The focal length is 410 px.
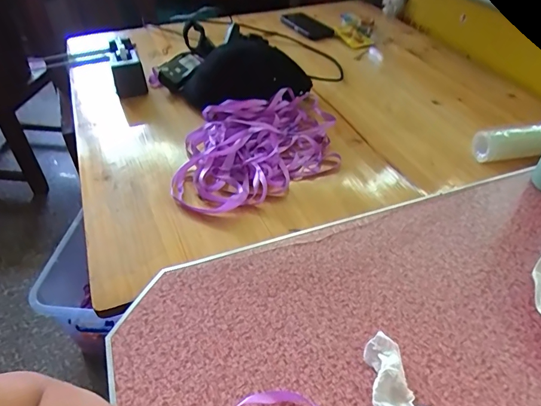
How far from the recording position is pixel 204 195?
585mm

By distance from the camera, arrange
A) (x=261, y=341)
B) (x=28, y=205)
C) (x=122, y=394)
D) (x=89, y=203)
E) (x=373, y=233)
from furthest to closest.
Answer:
(x=28, y=205), (x=89, y=203), (x=373, y=233), (x=261, y=341), (x=122, y=394)

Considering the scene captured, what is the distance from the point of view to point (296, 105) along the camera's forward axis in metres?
0.706

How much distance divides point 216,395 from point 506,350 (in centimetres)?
27.7

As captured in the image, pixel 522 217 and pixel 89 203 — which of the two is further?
pixel 89 203

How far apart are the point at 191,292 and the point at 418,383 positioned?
0.787 feet

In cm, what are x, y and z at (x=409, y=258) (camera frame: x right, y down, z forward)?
(16.0, 6.4, 47.5)

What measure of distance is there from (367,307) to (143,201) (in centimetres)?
32.9

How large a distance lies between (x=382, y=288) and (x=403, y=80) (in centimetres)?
54.5

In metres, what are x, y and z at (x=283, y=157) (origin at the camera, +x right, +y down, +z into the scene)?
(0.020, -0.069, 0.634)

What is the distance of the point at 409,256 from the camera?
1.564 feet

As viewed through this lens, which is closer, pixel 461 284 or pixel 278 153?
pixel 461 284

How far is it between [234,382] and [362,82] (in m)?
0.648

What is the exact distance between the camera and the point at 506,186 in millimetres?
564

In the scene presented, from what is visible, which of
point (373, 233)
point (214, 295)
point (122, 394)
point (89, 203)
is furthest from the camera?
point (89, 203)

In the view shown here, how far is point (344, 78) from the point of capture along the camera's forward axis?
2.717 ft

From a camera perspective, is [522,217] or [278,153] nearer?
[522,217]

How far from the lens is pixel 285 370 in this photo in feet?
1.244

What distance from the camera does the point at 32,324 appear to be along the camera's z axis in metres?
1.209

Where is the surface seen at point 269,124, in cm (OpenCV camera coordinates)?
(-0.1, -12.5, 66.0)

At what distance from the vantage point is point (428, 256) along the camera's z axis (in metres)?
0.478

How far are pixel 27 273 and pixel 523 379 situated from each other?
1.447 meters

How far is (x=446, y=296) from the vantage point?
43.9 cm
